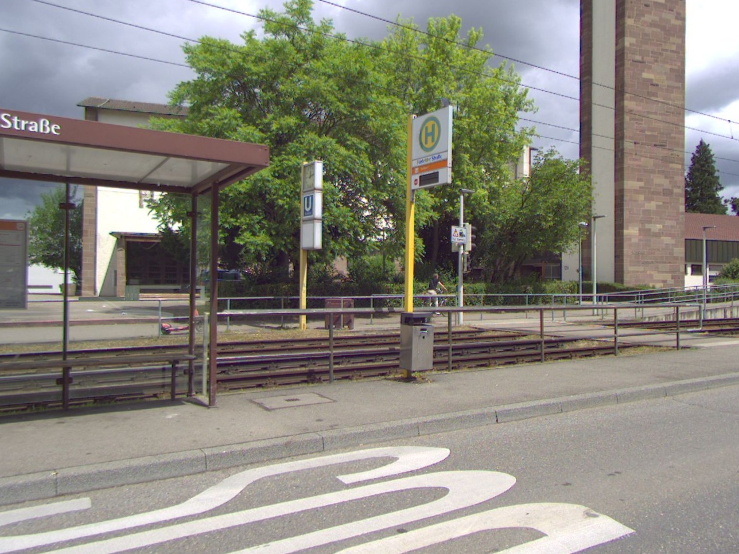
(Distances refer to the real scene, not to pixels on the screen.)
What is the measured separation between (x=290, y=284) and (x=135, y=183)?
45.5 feet

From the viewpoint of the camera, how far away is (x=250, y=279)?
781 inches

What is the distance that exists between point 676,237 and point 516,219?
1777 centimetres

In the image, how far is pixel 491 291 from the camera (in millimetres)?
25459

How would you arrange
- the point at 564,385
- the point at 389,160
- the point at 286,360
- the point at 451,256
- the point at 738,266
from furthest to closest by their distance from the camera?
the point at 738,266 > the point at 451,256 > the point at 389,160 > the point at 286,360 > the point at 564,385

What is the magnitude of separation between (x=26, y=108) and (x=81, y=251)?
4305cm

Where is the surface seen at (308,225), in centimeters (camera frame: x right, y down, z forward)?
(-169, -137, 1533)

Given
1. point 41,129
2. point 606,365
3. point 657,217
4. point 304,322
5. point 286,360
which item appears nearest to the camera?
point 41,129

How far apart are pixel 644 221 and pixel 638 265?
2858 mm

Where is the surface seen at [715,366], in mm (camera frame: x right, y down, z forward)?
(5132, 1280, 8707)

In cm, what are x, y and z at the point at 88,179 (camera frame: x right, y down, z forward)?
(-288, -96, 563)

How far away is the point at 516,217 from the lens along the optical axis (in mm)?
26572

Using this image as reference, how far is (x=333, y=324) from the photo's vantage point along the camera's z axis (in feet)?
51.1

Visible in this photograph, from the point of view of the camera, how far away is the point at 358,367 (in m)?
9.15

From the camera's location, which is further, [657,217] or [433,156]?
[657,217]

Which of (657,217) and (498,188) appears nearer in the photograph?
(498,188)

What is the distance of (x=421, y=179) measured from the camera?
23.6 feet

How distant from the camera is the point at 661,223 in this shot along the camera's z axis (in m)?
38.6

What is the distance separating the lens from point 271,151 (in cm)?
1762

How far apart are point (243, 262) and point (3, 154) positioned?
15652mm

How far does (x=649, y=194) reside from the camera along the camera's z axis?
1504 inches

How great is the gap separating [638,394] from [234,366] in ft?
19.9

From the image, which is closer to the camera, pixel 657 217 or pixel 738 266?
pixel 657 217
